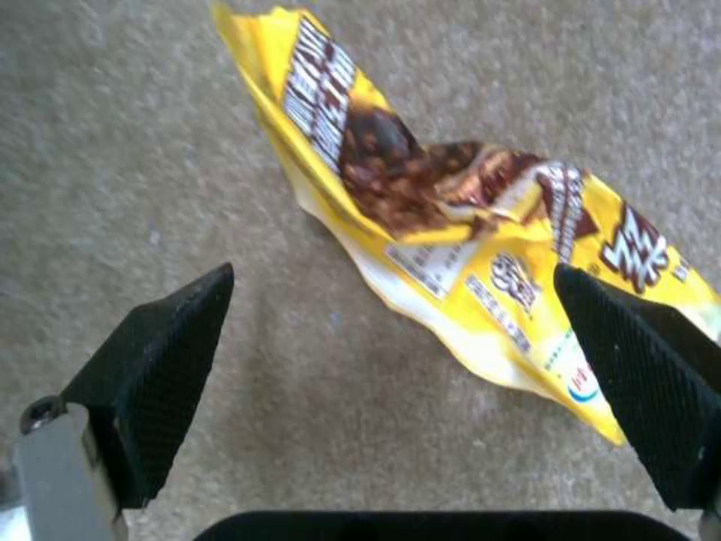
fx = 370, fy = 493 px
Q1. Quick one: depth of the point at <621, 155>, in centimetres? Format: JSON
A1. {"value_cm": 19.6}

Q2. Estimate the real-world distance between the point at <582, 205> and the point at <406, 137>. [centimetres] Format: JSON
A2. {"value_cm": 6.9}

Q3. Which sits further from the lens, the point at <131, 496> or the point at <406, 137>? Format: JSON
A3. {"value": "point at <406, 137>"}

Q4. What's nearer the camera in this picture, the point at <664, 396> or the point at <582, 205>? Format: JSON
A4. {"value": "point at <664, 396>"}

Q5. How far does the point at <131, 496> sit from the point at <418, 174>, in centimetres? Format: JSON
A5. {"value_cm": 11.7}

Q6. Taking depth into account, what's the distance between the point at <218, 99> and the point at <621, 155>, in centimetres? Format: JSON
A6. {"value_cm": 20.5}

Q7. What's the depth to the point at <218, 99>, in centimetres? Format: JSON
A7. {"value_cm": 15.4}

